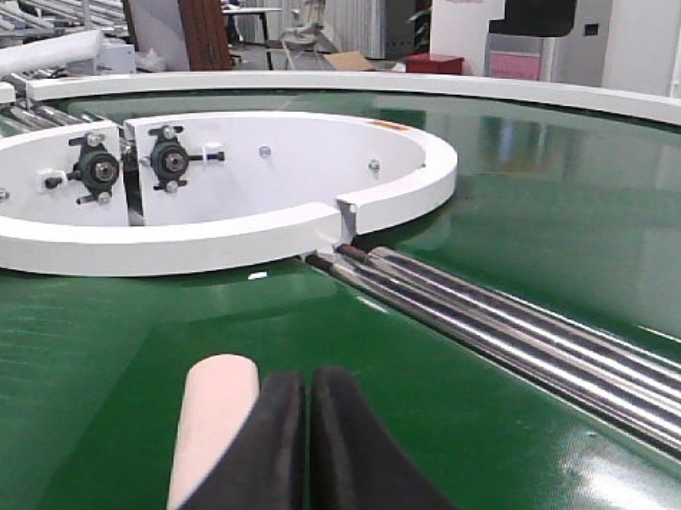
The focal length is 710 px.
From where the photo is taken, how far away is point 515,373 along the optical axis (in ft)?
1.575

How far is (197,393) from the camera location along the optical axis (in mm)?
355

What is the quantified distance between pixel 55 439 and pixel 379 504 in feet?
1.240

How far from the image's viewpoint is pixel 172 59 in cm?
214.3

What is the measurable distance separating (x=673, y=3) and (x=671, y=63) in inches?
10.15

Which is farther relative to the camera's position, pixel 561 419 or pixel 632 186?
pixel 632 186

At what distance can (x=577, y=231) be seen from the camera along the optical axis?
74.5cm

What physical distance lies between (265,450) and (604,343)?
47.5 centimetres

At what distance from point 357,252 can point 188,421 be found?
364 mm

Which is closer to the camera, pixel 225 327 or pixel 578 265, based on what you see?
pixel 225 327

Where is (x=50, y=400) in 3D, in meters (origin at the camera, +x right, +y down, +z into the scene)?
(-0.182, 0.092, 0.443)

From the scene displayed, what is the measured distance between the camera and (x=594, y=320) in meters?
0.560

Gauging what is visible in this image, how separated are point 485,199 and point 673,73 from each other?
2871 millimetres

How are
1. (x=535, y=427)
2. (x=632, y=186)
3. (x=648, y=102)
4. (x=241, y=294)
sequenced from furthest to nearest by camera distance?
(x=648, y=102)
(x=632, y=186)
(x=241, y=294)
(x=535, y=427)

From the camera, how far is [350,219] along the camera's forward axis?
68.5 cm

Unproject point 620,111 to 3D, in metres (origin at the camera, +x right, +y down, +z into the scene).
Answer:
(0.501, -0.260, 1.314)

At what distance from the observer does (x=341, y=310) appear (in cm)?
56.6

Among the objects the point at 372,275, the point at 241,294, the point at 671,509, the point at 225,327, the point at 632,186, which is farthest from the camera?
the point at 632,186

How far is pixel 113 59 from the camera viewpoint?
6.395 feet

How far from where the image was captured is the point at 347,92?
1.635 metres

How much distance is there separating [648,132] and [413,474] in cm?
121.1

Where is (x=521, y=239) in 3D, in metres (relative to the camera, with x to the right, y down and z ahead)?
(0.180, -0.015, 0.723)
